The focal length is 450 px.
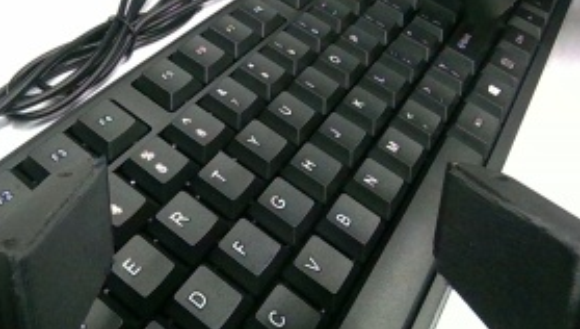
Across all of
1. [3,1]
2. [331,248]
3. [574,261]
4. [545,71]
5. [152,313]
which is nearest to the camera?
[574,261]

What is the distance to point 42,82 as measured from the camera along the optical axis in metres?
0.16

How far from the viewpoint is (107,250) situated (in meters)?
0.08

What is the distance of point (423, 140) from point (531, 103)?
0.09 meters

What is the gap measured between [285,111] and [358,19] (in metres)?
0.07

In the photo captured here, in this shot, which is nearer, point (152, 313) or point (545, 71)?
point (152, 313)

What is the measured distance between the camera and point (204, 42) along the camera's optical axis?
0.549 ft

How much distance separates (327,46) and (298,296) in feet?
0.36

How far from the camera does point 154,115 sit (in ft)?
0.48

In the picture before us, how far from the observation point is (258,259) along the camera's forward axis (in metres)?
0.12

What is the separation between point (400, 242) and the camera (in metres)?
0.14

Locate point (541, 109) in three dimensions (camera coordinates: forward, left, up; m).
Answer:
(0.227, -0.117, 0.026)

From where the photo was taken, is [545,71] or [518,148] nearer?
[518,148]

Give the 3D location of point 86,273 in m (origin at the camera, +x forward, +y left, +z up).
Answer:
(0.073, 0.035, -0.019)

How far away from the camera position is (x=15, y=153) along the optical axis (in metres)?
0.12

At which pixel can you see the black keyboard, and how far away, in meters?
(294,148), 0.153 meters

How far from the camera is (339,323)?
0.399ft

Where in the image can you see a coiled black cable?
(107, 44)

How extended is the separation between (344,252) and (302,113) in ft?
0.17
